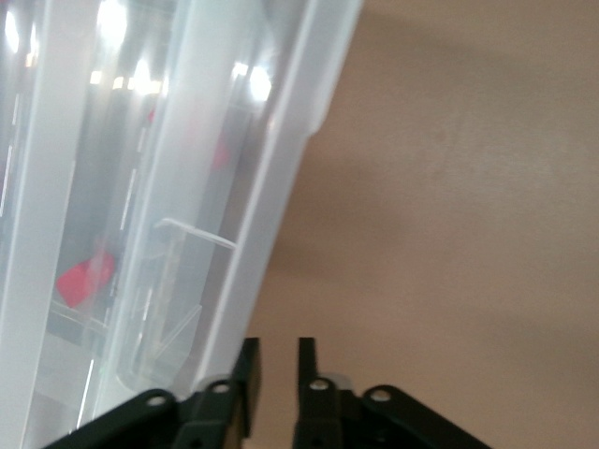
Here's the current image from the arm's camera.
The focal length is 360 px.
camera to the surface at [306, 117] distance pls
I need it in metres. 0.160 m
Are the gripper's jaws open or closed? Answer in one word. Open
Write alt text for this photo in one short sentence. A black two-fingered gripper beside a translucent plastic container on a plain brown surface.
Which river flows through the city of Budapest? The Danube
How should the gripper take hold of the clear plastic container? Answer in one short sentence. Grip it gently by its rim so the thin plastic doesn't bend or crack.
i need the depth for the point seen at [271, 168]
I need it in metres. 0.159 m
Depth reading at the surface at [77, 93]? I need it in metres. 0.198 m
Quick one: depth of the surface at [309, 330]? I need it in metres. 0.334 m
